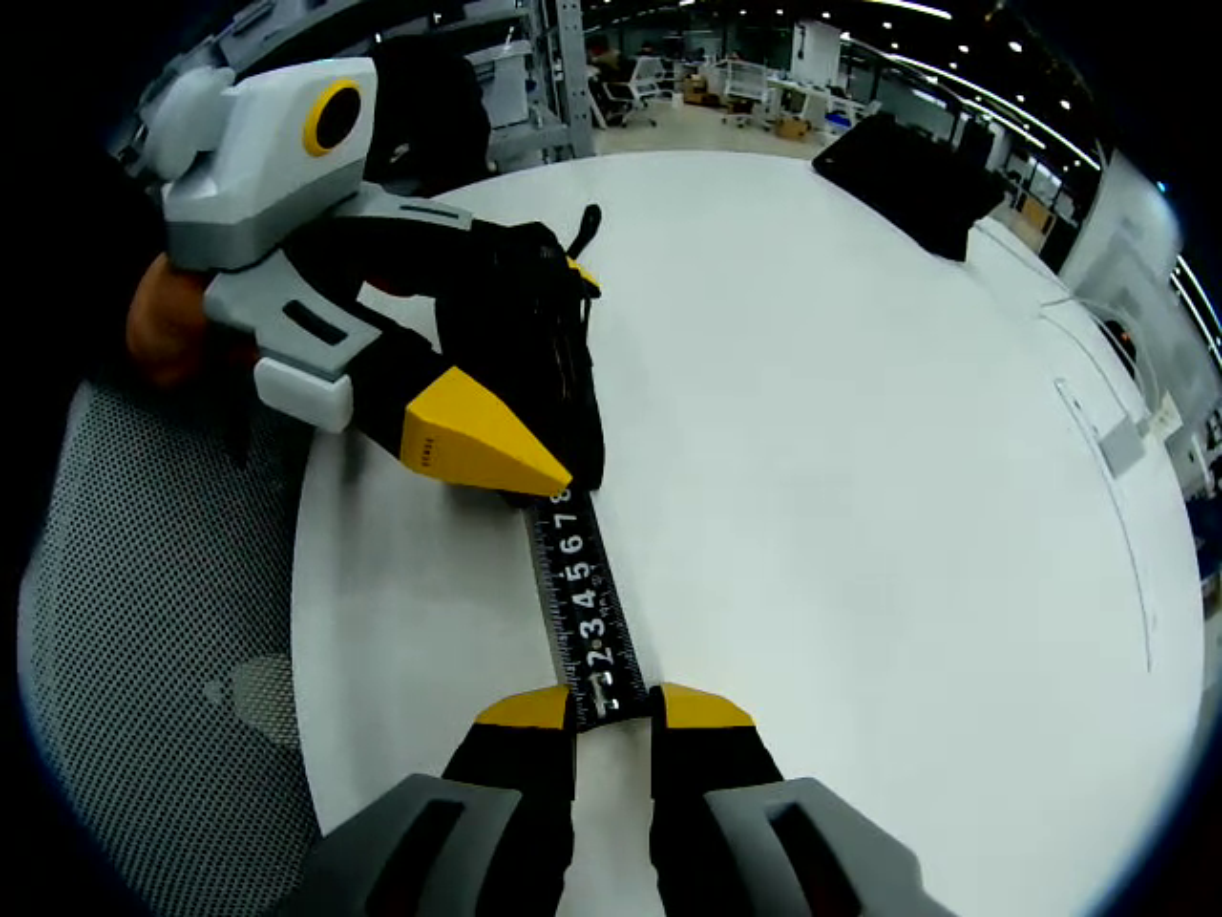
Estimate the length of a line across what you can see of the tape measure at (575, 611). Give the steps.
Physical span ≈ 2.2 cm
Edges: (548, 620), (617, 599)
Span in the image = √((617 - 548)² + (620 - 599)²) = 72 px
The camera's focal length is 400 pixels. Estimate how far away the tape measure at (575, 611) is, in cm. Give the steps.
Depth = focal length × physical span / span in the image = 400 × 2.2 / 72 = 12.2 cm
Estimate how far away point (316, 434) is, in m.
0.189
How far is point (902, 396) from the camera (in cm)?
17.8
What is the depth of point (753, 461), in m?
0.163
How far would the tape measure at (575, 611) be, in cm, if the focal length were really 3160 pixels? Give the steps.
Depth = focal length × physical span / span in the image = 3160 × 2.2 / 72 = 96.6 cm
